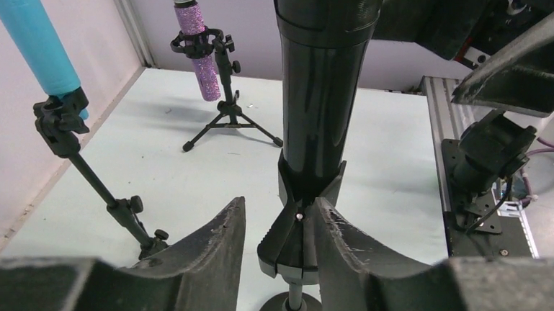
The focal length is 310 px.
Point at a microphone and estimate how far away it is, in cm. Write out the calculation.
Pixel: (18, 6)
Endpoints: (18, 48), (52, 27)
Apparent size = √((52 − 18)² + (48 − 27)²) = 40 px
Actual size ≈ 3.3 cm
Distance from the camera = focal length × actual size / apparent size = 310 × 3.3 / 40 = 25.6 cm
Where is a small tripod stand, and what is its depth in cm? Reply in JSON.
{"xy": [198, 49], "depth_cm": 54.2}
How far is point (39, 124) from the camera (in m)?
0.260
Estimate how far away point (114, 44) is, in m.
0.738
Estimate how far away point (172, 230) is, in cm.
51.5
